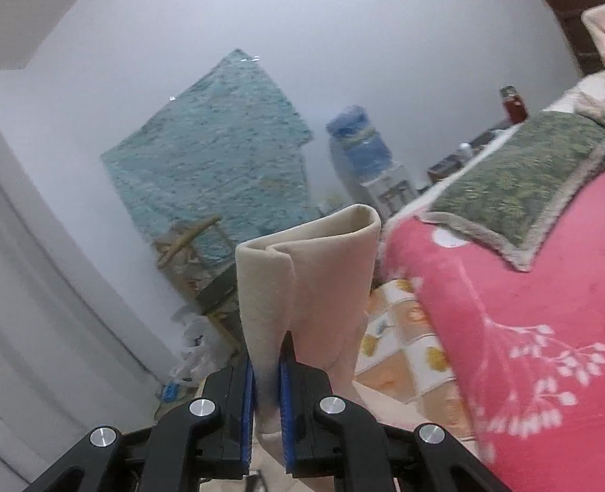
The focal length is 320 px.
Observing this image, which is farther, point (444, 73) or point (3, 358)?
point (444, 73)

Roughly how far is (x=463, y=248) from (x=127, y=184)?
2.103 m

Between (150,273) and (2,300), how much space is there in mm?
1026

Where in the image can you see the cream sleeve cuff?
(309, 276)

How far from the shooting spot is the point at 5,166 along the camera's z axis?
4.278ft

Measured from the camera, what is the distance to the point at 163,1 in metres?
1.486

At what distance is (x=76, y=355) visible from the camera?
139.5cm

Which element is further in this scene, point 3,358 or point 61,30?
point 61,30

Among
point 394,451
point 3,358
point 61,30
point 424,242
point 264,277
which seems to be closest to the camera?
point 394,451

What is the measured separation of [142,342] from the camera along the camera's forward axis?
1.789 m

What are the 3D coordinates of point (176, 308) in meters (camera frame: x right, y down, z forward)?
(-0.848, 0.423, 2.055)

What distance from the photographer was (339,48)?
1.668 metres

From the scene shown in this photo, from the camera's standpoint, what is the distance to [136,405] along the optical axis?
1568mm

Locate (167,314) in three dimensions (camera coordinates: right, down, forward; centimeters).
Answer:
(-87.7, 44.2, 196.2)

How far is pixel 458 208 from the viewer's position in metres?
0.559

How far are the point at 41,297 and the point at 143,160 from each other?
43.18 inches

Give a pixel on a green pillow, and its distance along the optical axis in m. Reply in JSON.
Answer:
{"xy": [524, 181], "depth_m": 0.468}

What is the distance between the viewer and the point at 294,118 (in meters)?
1.850

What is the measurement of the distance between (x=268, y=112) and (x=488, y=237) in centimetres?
164.5

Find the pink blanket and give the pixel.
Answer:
(555, 366)
